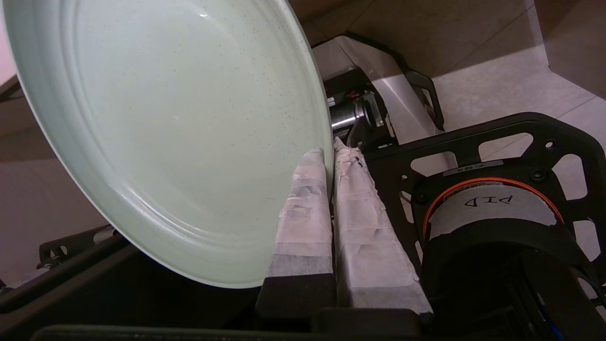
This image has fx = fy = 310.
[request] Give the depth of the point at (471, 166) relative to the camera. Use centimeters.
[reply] I'd estimate 24.6 cm.
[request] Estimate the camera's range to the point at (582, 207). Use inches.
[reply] Around 8.9 in.
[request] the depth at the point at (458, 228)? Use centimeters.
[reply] The depth is 19.8 cm.
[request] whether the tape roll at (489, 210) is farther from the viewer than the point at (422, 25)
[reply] Nope.
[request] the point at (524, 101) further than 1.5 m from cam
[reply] Nope.
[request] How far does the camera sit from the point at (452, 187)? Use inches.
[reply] The point at (452, 187) sits about 9.5 in away.
